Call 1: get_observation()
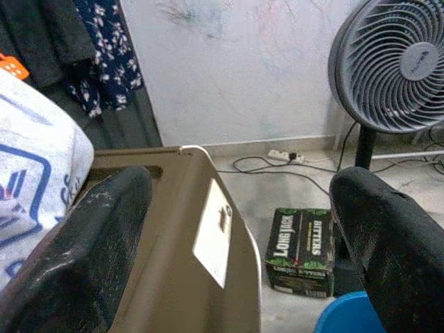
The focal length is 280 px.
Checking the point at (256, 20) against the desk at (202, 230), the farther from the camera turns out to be the point at (256, 20).
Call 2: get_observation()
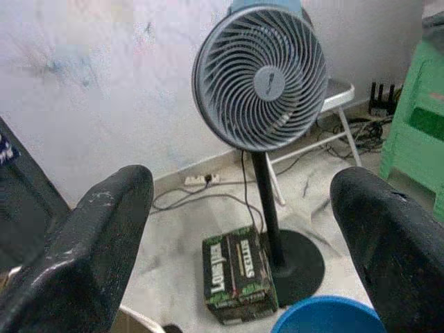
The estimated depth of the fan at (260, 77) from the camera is 49.6 cm.
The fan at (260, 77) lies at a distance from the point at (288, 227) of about 68.8 cm.
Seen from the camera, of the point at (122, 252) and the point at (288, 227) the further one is the point at (288, 227).
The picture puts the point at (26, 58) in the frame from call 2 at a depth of 99.3 cm.
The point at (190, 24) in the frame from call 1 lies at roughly 115.1 cm from the camera.
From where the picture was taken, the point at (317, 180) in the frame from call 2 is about 120.7 cm away.
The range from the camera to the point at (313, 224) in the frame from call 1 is 86.0 cm.
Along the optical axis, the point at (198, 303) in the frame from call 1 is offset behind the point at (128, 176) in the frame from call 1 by 12.5 cm.
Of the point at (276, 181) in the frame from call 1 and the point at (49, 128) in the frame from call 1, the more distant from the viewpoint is the point at (276, 181) in the frame from call 1.
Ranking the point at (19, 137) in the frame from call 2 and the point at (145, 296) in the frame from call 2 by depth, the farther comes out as the point at (19, 137) in the frame from call 2.
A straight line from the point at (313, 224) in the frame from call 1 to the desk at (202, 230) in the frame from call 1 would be 69.4 cm long.
